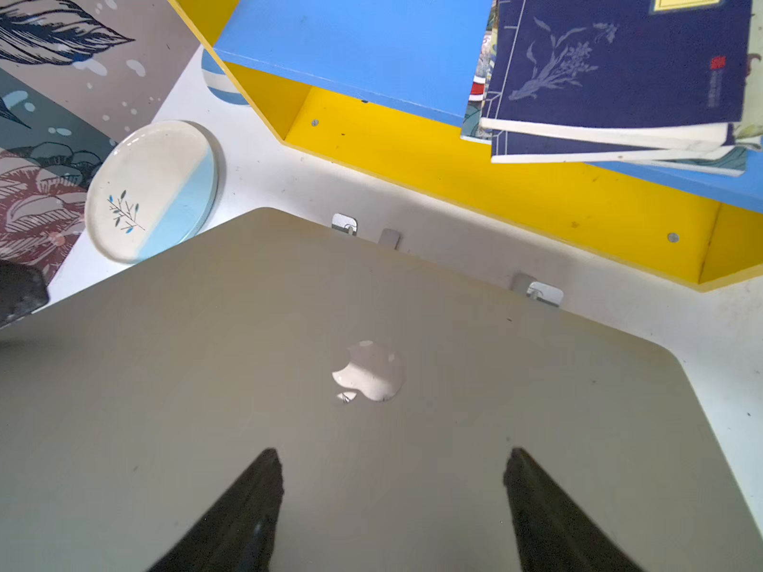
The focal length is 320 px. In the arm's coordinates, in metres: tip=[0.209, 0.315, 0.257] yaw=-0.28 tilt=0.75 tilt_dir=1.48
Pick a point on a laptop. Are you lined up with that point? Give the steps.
Laptop: pixel (282, 336)
Where the gripper would land if lowered straight down: (435, 403)
Gap right in the image ~ -0.063 m
Gap up in the image ~ 0.040 m
Image right, in the arm's axes = (cos(yaw), sin(yaw)) = (cos(-0.28), sin(-0.28)) = (0.961, -0.276)
Image up, in the arm's axes = (-sin(yaw), cos(yaw)) = (0.276, 0.961)
Move = gap right * image right + gap up * image up = -0.063 * (0.961, -0.276) + 0.040 * (0.276, 0.961) = (-0.050, 0.056) m
New position = tip + move = (0.209, 0.315) + (-0.050, 0.056) = (0.159, 0.371) m
Distance to move = sqrt((-0.050)**2 + 0.056**2) = 0.075 m
Lined up (within 0.02 m)? 0.075 >= 0.02, so no
